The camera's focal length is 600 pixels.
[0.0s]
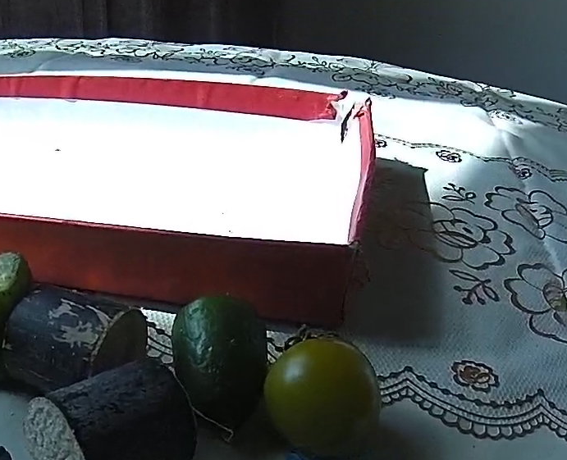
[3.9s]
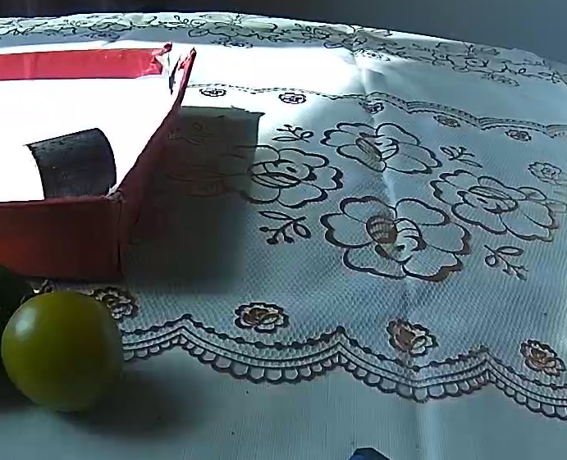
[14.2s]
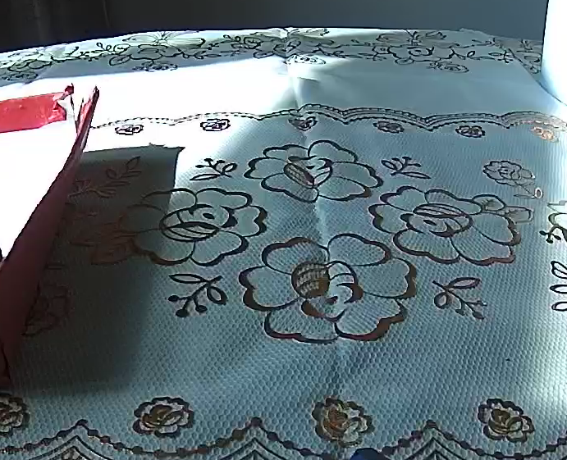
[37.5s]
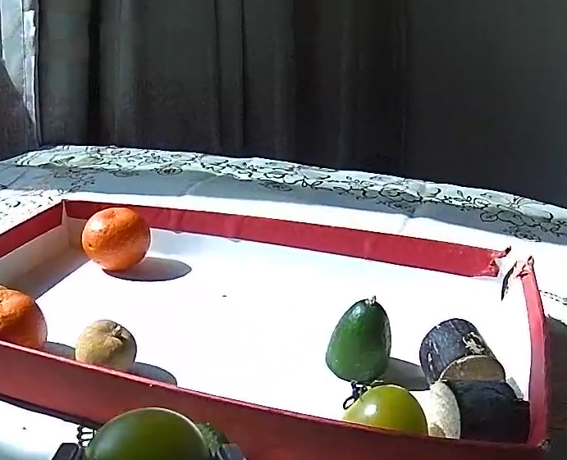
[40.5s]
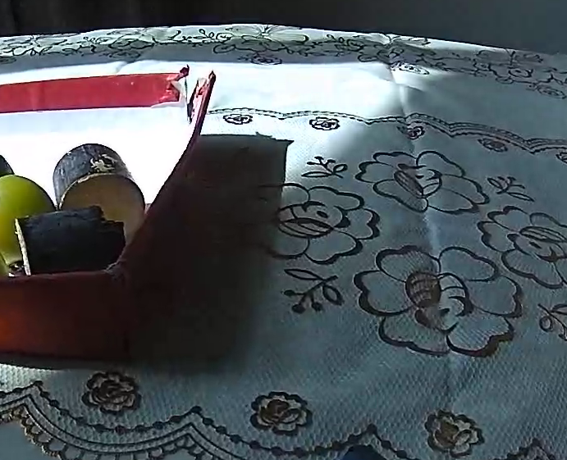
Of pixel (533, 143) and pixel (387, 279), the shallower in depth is pixel (387, 279).
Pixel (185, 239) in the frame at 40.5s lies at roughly 26 cm from the camera.
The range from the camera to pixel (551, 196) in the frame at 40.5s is 31 cm.
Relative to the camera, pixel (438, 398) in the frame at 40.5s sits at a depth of 19 cm.
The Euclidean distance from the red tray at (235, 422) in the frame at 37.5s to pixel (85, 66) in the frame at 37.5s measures 72 cm.
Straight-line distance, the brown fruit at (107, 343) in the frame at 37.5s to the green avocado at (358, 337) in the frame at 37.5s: 12 cm.
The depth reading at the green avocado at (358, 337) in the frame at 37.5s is 29 cm.
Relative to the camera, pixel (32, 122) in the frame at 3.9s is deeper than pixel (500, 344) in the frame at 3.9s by 13 cm.
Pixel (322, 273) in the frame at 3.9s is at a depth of 24 cm.
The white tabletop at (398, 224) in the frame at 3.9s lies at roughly 28 cm from the camera.
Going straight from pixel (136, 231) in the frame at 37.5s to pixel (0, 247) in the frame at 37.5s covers 9 cm.
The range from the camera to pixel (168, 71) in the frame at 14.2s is 48 cm.
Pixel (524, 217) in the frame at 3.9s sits 30 cm from the camera.
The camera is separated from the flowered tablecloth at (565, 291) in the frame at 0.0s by 28 cm.
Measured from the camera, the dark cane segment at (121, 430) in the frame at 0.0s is 14 cm away.
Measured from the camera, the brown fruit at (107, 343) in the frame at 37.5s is 27 cm away.
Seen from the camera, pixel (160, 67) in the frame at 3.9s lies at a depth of 37 cm.
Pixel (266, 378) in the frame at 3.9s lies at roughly 19 cm from the camera.
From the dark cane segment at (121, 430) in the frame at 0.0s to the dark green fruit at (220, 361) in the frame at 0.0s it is 5 cm.
